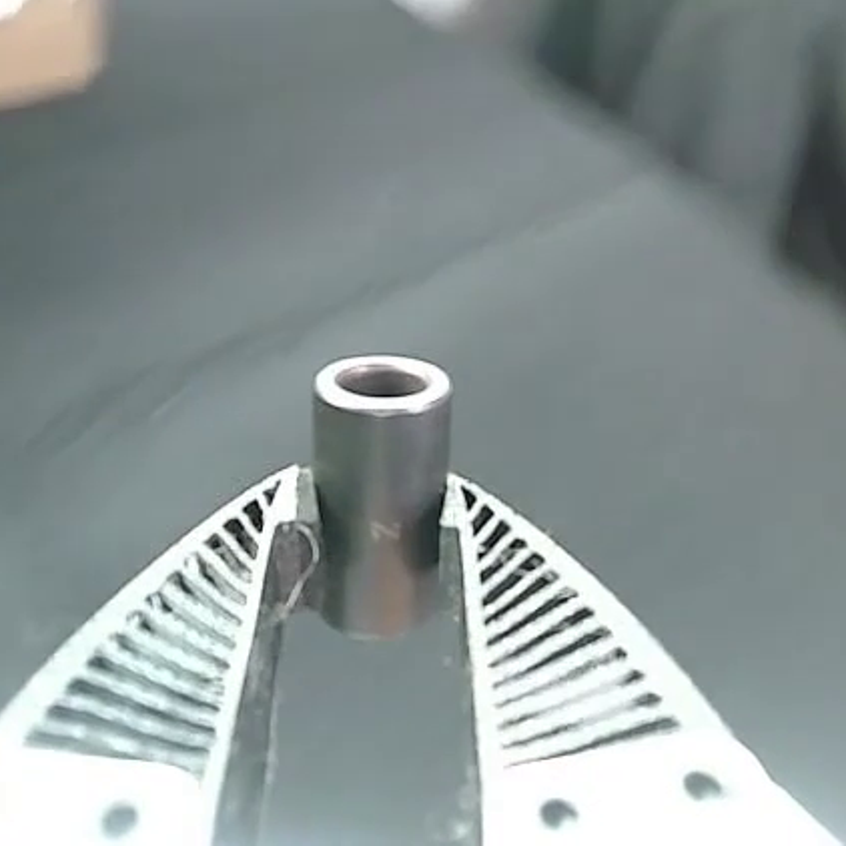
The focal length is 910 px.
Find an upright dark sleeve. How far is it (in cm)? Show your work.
Pixel: (383, 438)
Opposite edges: (375, 637), (383, 356)
Size in pixels = √((383 - 375)² + (637 - 356)²) = 281 px
Physical size ≈ 4.1 cm
Distance = focal length · physical size / size in pixels = 910 · 4.1 / 281 = 13.3 cm
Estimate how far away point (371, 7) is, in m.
0.610
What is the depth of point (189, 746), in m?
0.084
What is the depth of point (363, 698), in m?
0.304
